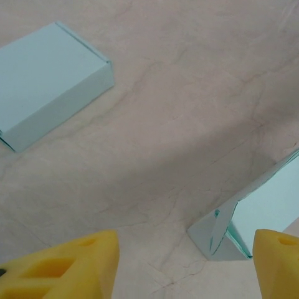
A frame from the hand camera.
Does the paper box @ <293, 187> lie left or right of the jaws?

I'm going with right.

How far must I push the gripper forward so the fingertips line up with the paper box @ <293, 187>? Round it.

Estimated 4 inches.

